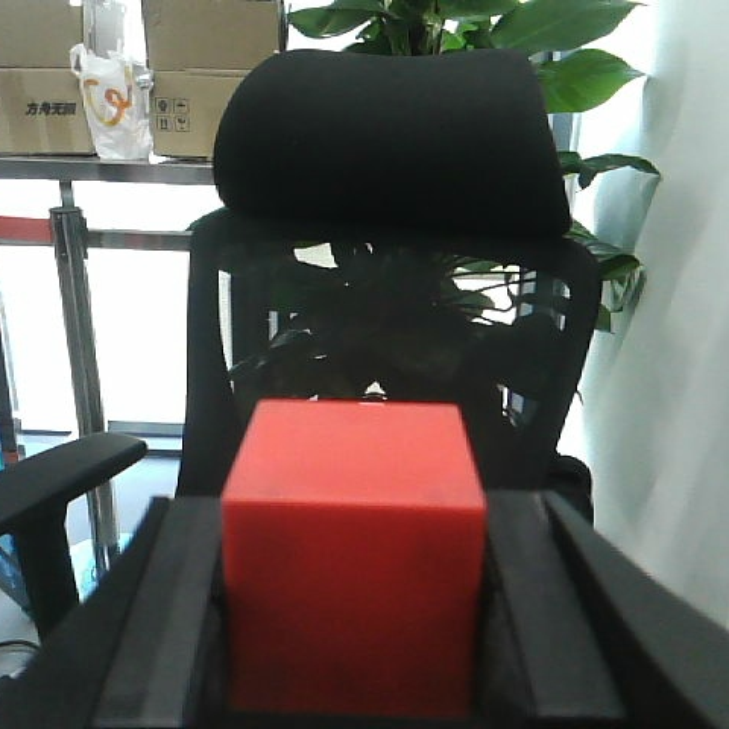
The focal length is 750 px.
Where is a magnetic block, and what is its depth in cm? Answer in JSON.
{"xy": [354, 500], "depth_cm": 8.6}
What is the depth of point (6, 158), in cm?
142.9
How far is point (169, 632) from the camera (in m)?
0.077
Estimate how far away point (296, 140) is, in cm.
79.7
